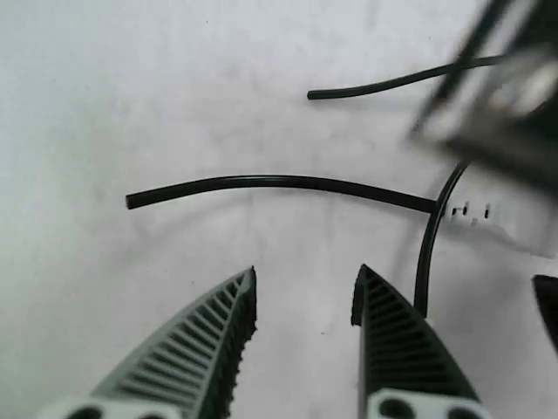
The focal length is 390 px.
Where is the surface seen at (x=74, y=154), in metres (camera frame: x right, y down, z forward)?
(-0.100, -0.027, 0.193)

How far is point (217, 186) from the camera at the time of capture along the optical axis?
0.17m

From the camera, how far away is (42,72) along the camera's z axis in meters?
0.20

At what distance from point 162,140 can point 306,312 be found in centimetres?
10.2

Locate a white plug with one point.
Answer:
(497,223)

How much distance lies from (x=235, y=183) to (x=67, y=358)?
10.9cm

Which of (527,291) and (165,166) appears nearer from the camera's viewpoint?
(527,291)

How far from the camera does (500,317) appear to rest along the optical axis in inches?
5.76

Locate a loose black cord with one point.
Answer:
[279, 182]

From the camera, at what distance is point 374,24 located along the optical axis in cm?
17.2

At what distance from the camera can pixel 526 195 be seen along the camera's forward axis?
0.15 m

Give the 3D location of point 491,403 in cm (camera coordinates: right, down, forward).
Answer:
(7.6, 7.0, 14.3)

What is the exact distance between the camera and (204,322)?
0.327 feet

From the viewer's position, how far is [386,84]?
16.7 cm

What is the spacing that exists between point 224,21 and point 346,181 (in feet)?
0.32

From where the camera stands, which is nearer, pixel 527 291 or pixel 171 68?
pixel 527 291

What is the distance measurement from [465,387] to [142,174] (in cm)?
15.5

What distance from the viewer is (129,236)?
0.18 m
